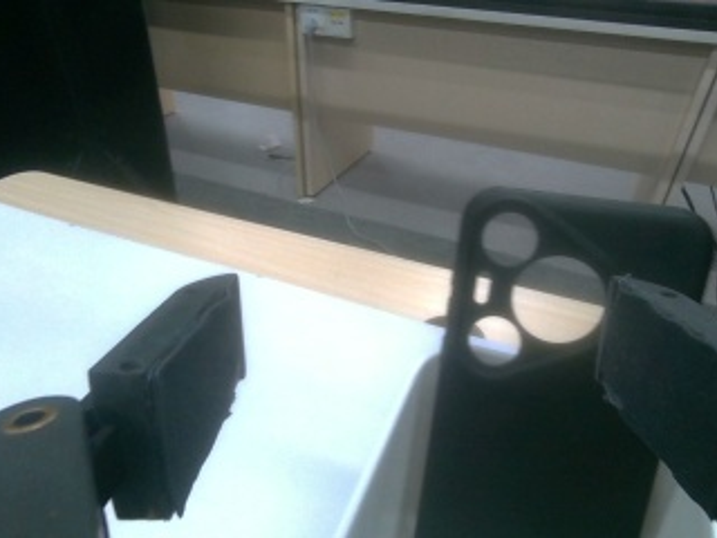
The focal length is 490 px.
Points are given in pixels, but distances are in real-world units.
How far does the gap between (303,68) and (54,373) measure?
146.8cm

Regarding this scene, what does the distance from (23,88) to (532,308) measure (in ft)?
4.850

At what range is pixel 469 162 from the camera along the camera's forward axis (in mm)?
2130

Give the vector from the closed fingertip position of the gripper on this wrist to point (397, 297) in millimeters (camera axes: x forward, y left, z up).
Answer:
(281, -19, -16)

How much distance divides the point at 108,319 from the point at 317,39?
138.4cm

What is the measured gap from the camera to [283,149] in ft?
7.322

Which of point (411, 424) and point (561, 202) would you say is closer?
point (561, 202)

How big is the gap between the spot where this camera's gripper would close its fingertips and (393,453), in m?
0.075

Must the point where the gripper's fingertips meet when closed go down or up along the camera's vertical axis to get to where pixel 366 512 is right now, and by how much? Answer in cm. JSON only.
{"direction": "down", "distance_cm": 6.5}

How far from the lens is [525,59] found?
1327 millimetres

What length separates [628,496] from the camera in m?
0.162

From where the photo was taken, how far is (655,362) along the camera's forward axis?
79mm

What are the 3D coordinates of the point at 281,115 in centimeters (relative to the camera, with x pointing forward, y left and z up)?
(230.9, 36.1, 72.3)

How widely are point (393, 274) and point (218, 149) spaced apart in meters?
2.041

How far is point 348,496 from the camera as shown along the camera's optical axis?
237 millimetres

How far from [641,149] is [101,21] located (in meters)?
1.481

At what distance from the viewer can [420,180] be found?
201.7 cm

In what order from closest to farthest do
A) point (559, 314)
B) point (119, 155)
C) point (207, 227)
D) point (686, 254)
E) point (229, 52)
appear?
1. point (686, 254)
2. point (559, 314)
3. point (207, 227)
4. point (119, 155)
5. point (229, 52)

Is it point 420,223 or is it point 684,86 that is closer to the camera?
point 684,86

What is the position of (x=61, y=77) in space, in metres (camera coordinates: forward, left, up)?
(1.347, 0.806, 0.521)

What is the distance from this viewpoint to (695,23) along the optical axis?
1.036m

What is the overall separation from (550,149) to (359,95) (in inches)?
24.40

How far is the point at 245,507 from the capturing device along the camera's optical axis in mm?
233

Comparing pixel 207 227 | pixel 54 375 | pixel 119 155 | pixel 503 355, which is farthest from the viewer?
pixel 119 155

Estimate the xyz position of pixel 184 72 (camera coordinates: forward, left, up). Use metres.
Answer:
(1.775, 0.624, 0.707)

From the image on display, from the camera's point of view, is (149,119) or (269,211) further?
(269,211)

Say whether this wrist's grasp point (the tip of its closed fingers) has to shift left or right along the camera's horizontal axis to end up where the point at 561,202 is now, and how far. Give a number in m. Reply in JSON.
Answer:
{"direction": "right", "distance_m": 0.052}
